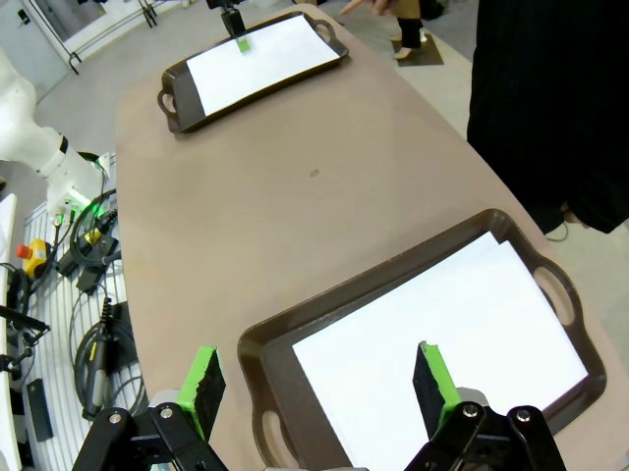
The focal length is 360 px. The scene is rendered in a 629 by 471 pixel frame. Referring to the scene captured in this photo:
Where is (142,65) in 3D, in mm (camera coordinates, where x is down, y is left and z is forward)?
(-1564, 1520, 2563)

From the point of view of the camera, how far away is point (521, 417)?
8.2 cm

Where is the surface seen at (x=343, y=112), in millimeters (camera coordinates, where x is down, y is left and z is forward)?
(-231, -48, 591)

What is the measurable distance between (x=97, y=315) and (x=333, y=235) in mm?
571

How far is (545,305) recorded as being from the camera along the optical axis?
37.6 cm

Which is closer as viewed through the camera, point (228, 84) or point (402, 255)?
point (402, 255)

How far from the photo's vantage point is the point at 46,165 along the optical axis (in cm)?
66.0

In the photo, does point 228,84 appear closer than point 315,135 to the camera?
No

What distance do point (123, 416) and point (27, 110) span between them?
2.731ft

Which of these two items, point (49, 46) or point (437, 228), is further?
point (49, 46)

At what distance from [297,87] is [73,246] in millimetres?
650

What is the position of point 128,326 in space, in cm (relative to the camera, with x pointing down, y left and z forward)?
(16.7, 38.0, 63.7)

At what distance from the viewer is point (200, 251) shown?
0.520 meters

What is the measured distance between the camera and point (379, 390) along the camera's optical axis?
1.242 ft

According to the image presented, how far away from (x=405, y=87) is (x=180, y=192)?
0.446 meters

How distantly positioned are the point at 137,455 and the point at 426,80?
2.108 metres

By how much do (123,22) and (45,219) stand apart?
135.16 inches

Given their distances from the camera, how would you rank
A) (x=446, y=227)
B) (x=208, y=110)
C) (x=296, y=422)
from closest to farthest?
(x=296, y=422) → (x=446, y=227) → (x=208, y=110)

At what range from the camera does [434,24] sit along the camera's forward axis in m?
2.076

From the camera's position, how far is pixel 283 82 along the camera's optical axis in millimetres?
630

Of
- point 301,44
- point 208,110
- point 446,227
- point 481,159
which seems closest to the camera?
point 446,227

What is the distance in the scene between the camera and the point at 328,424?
1.216 feet

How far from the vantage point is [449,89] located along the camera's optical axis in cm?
175.7
